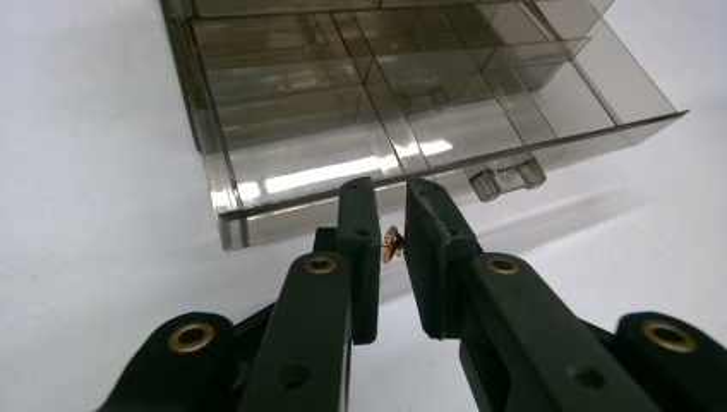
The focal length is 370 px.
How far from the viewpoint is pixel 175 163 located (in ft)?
0.59

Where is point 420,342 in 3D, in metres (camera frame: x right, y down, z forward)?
(0.025, 0.060, 0.163)

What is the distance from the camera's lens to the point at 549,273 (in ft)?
0.65

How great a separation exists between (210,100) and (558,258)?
189mm

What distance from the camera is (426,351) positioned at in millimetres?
162

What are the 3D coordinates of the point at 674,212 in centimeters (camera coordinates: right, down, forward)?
(20.1, 0.4, 23.8)

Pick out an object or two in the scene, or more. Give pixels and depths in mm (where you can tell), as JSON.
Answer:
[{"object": "tiny brass screw", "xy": [391, 246]}, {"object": "box", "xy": [283, 145], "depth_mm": 197}]

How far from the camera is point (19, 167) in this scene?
162 mm

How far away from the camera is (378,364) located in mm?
155

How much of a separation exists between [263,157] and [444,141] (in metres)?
0.11

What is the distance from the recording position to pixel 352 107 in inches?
7.94

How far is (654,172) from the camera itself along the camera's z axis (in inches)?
9.94

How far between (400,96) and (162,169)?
0.410 feet

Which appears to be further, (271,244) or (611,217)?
(611,217)

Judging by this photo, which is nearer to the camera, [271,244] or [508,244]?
[271,244]

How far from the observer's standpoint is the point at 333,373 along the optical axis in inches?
2.02

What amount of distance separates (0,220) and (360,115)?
16.7 cm

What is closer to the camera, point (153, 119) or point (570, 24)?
point (153, 119)
